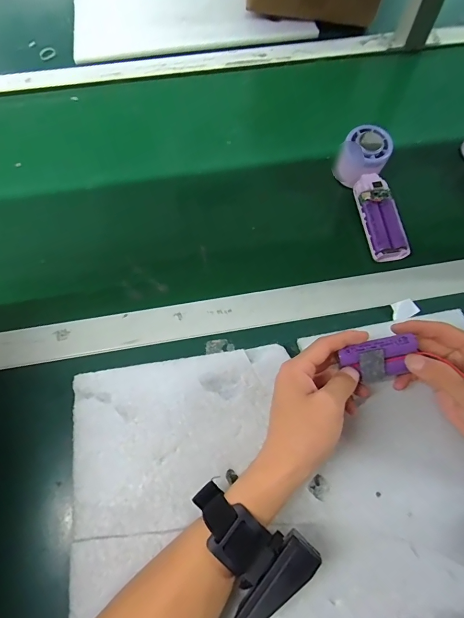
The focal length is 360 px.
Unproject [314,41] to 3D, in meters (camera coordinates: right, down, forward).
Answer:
(0.137, -0.447, 0.599)

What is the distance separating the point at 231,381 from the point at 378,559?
7.45 inches

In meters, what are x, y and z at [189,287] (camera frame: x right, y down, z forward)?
(-0.066, -0.033, 0.553)

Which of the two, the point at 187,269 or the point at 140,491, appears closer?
the point at 140,491

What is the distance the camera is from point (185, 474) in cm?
31.6

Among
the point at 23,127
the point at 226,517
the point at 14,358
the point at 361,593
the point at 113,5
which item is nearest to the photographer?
the point at 226,517

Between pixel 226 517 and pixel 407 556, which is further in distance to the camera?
pixel 407 556

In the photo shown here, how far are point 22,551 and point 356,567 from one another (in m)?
0.277

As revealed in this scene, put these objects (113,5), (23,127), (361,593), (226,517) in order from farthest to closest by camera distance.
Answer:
(113,5), (23,127), (361,593), (226,517)

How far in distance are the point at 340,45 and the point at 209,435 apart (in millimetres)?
647

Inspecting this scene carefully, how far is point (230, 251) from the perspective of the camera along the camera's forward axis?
52.0cm

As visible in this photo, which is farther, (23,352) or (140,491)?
(23,352)

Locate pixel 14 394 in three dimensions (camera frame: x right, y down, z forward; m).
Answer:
(-0.215, 0.084, 0.353)

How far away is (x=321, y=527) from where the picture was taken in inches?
11.85

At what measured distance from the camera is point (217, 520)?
0.252 metres

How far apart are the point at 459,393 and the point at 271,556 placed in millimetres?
191

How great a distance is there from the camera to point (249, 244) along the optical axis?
50.1 cm

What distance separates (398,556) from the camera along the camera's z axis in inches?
11.53

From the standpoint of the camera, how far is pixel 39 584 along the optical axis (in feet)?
0.947

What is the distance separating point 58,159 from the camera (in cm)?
54.3

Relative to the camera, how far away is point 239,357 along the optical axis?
1.180 feet

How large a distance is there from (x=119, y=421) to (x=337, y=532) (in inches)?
8.31

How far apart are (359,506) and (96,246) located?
499 mm
